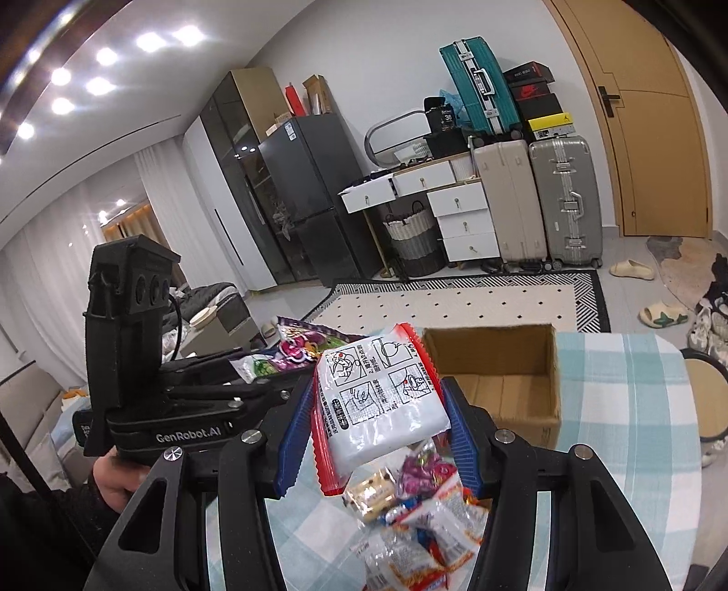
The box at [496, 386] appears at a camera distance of 0.40 meters.
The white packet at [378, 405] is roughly 0.05 meters across.
